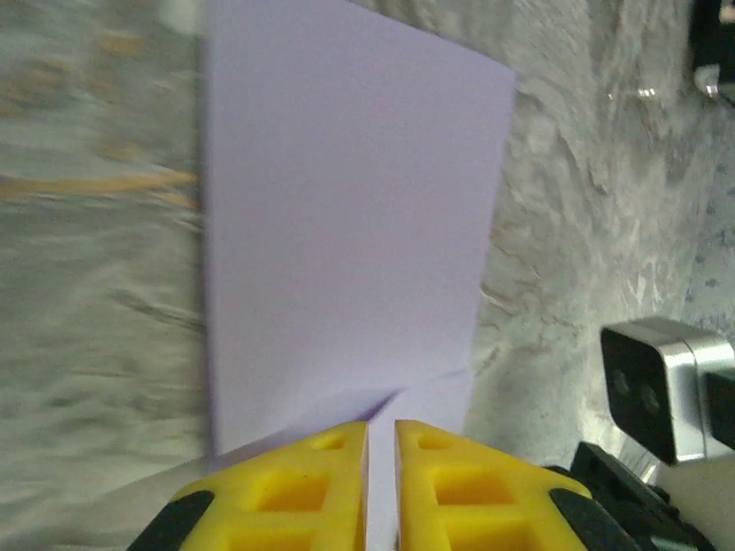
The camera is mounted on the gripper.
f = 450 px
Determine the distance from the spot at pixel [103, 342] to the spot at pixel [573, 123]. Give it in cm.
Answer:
Around 19.3 centimeters.
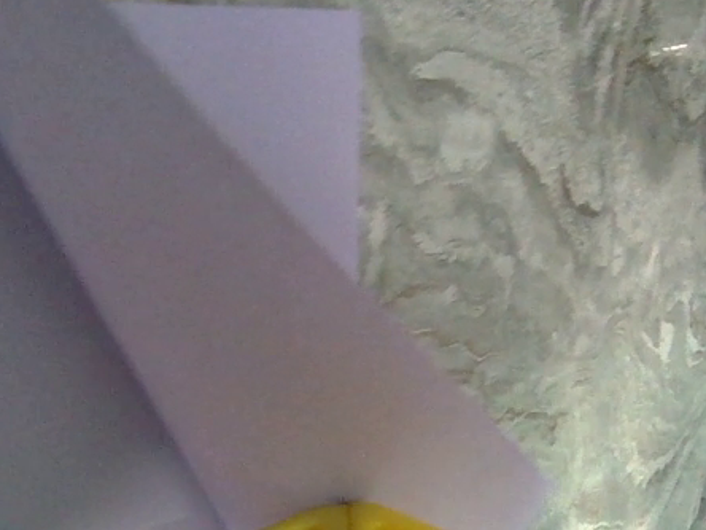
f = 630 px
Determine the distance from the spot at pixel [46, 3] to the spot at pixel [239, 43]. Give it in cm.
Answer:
Around 3.0 centimeters.
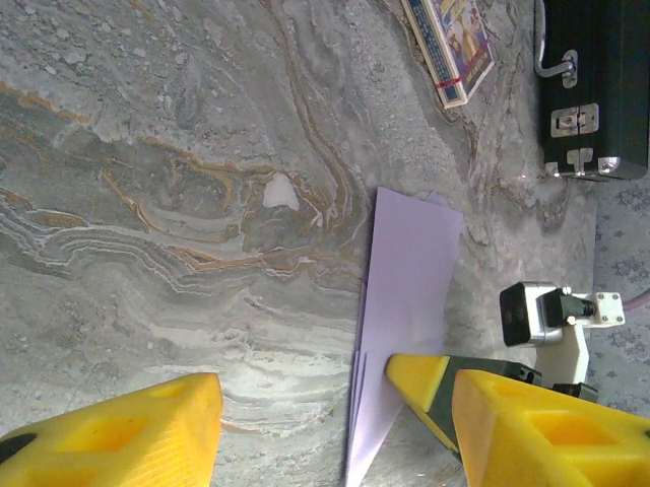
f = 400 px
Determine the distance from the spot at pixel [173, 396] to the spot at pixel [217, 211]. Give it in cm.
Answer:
Around 10.7 centimeters.
